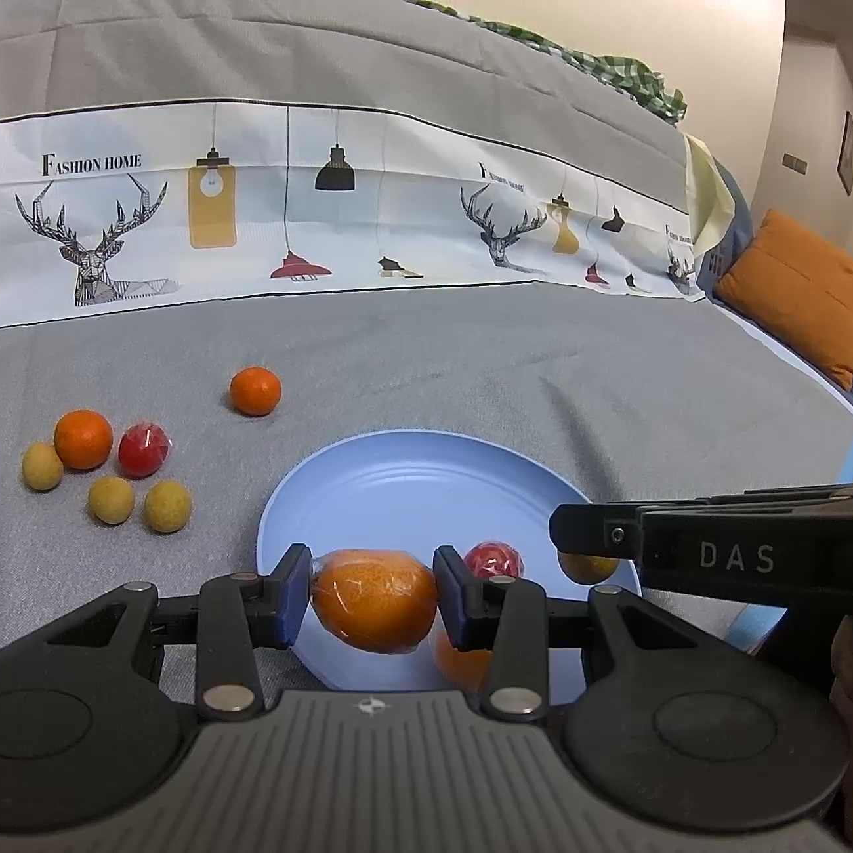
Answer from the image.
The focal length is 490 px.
If a robot cleared objects in order of distance from the camera, nearest first, would the red wrapped fruit located at [493, 560] be cleared before the wrapped orange located at [376, 609]? no
If the arm was aimed at the red wrapped fruit located at [493, 560] but stopped at the lone orange located at [254, 390], on which side of its target did it miss, left or right? left
If columns are counted from the image's right edge, is the lone orange located at [254, 390]'s column number minus the red wrapped fruit located at [493, 560]'s positive or negative? positive
